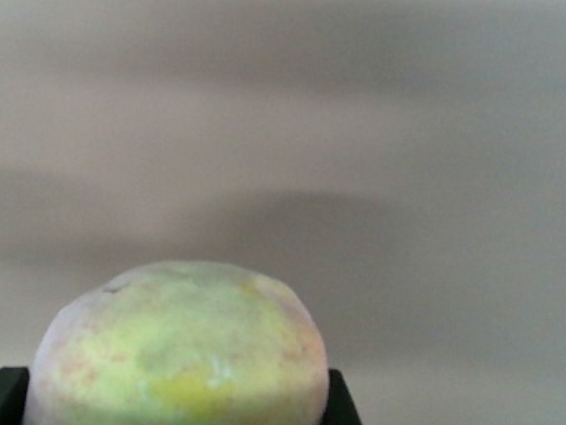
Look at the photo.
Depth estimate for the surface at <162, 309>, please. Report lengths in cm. 12.7 cm
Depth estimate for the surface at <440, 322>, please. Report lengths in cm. 26.8 cm
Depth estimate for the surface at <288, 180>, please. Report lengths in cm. 23.3 cm
